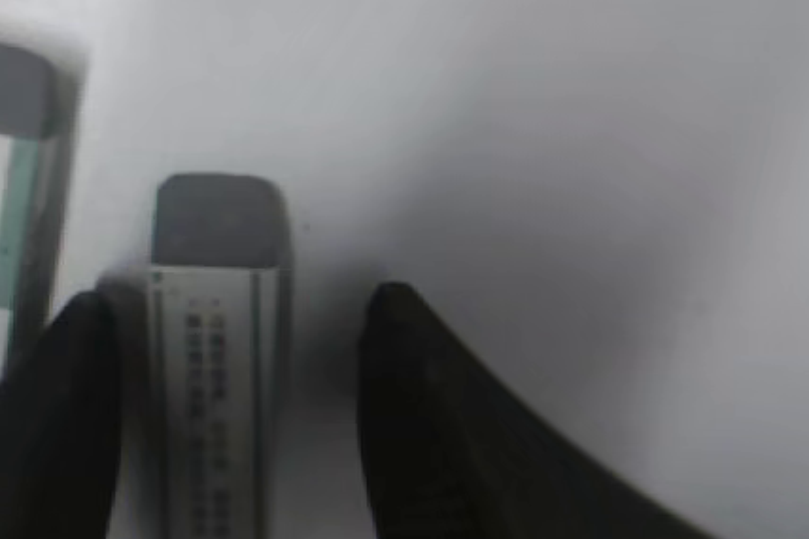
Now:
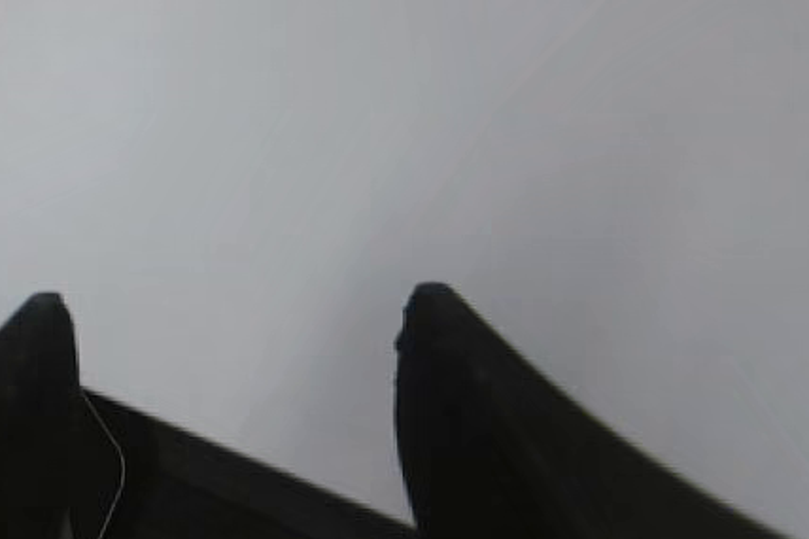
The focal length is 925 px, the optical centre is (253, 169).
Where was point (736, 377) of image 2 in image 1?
out of view
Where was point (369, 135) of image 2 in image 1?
out of view
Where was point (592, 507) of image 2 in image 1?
on the gripper
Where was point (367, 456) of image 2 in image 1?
out of view
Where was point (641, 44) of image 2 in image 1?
out of view
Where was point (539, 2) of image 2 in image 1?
out of view
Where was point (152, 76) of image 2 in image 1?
out of view
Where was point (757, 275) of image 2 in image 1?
out of view
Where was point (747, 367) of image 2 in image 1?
out of view
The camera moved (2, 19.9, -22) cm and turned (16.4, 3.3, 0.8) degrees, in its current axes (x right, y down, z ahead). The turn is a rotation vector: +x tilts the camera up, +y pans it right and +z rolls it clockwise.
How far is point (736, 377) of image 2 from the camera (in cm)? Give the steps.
In image 1: out of view, so can't triangulate
Depth by eye ≈ 32.7 cm
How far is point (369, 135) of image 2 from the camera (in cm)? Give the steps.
In image 1: out of view, so can't triangulate
Depth by eye ≈ 32.4 cm
